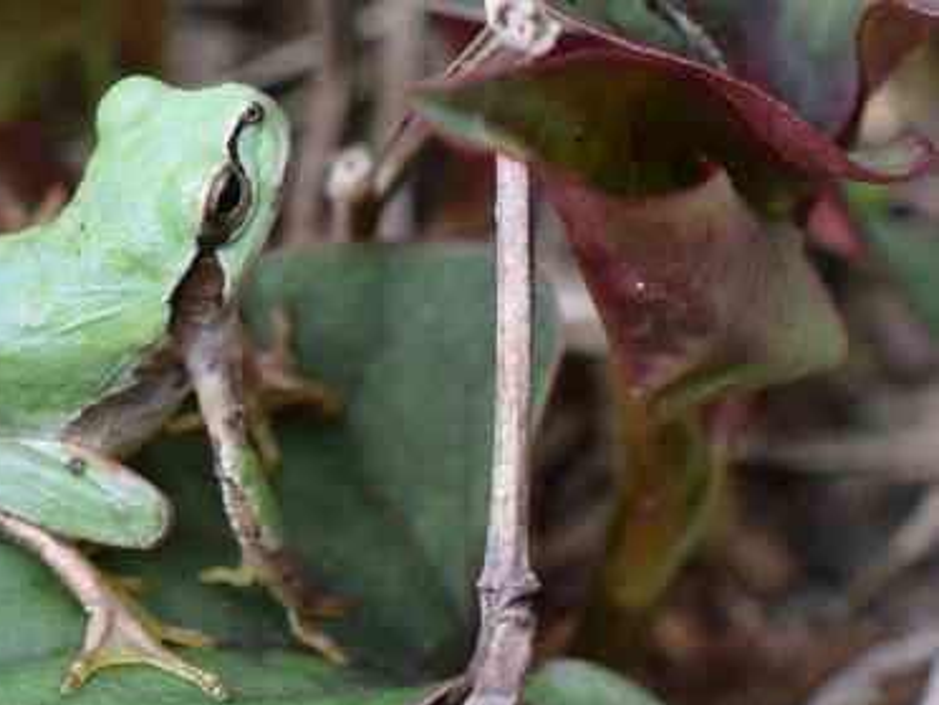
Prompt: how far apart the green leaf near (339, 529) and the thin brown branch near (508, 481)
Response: roughly 0.8 inches

